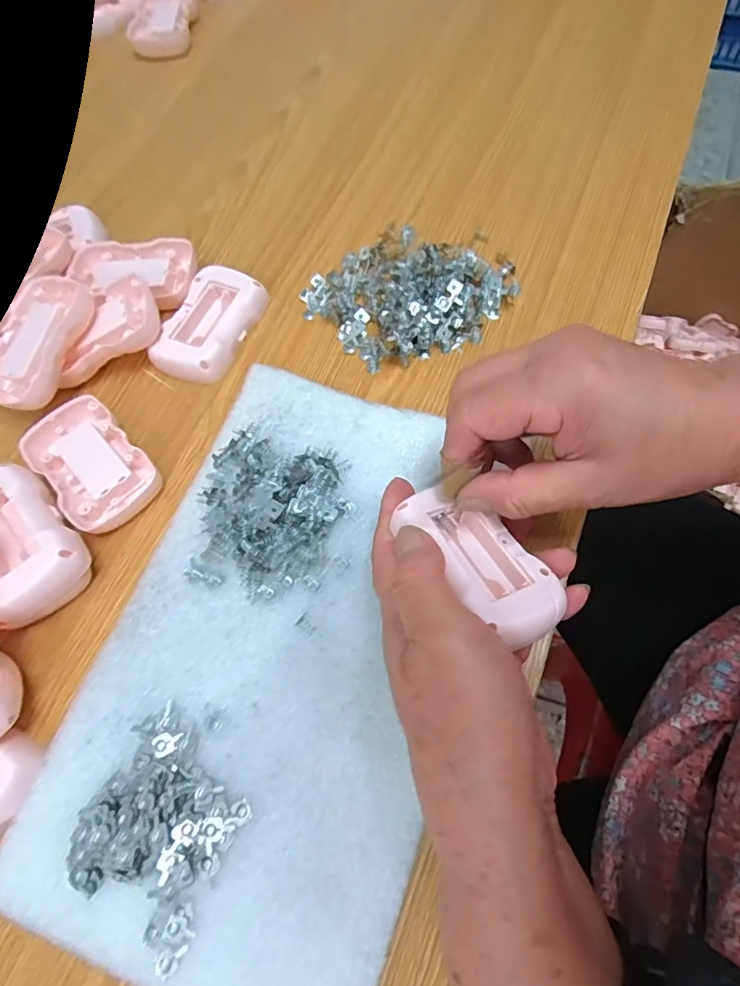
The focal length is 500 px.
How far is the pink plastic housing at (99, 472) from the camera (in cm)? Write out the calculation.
Opposite edges: (50, 412), (131, 519)
True span ~ 8.4 cm
Span in the image = sqrt((131 - 50)**2 + (519 - 412)**2) = 134 px
Distance = focal length * true span / span in the image = 500 * 8.4 / 134 = 31.3 cm
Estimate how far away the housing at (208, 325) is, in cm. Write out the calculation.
Opposite edges: (242, 272), (175, 378)
True span ~ 8.6 cm
Span in the image = sqrt((242 - 175)**2 + (378 - 272)**2) = 125 px
Distance = focal length * true span / span in the image = 500 * 8.6 / 125 = 34.4 cm
